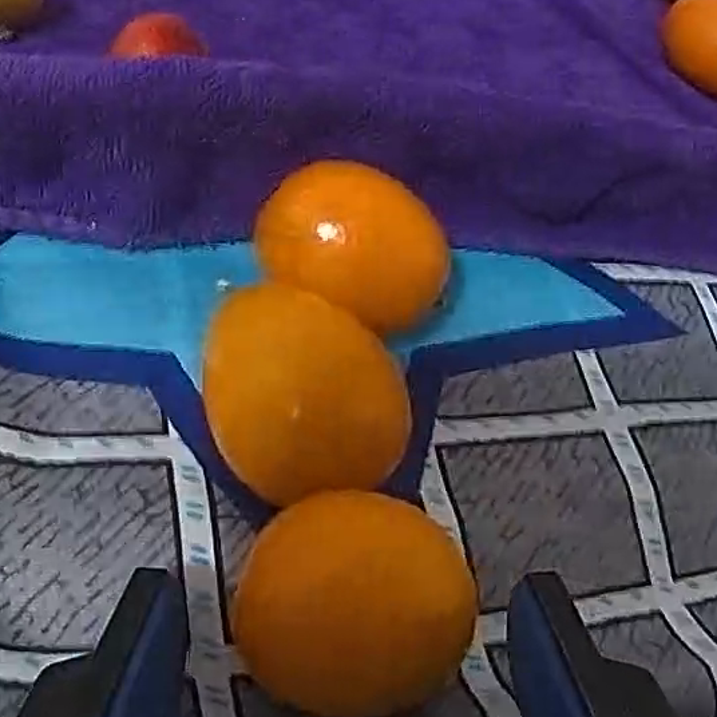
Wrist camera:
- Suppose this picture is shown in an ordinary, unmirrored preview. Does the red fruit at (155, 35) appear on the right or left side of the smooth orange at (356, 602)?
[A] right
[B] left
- [B] left
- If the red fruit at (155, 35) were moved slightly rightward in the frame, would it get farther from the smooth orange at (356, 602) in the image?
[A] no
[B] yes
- [A] no
